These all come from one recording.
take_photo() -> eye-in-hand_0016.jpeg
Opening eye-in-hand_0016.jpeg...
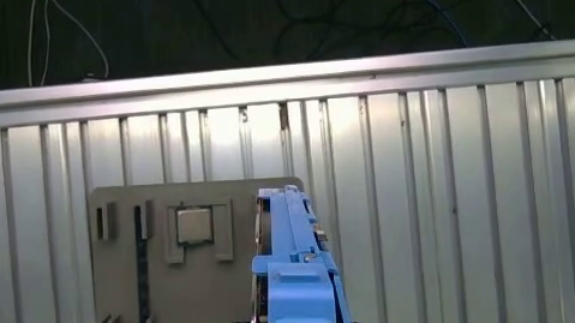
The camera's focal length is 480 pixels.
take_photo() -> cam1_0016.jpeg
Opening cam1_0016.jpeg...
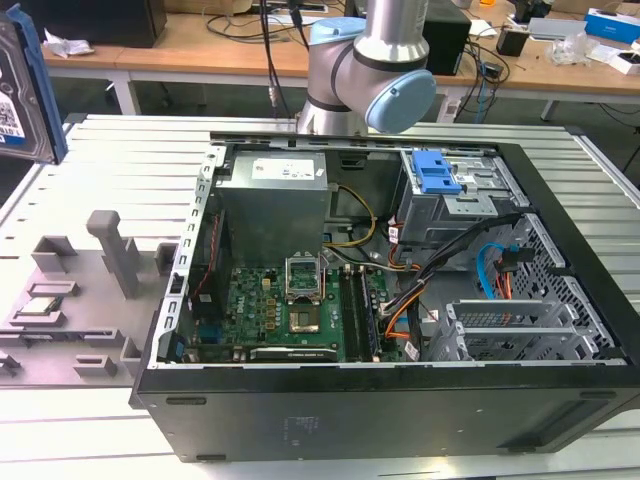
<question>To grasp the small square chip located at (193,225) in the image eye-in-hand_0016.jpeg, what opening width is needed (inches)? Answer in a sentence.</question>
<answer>To grasp the small square chip located at (193,225) in the image eye-in-hand_0016.jpeg, the gripper must open about 1.3 inches.</answer>
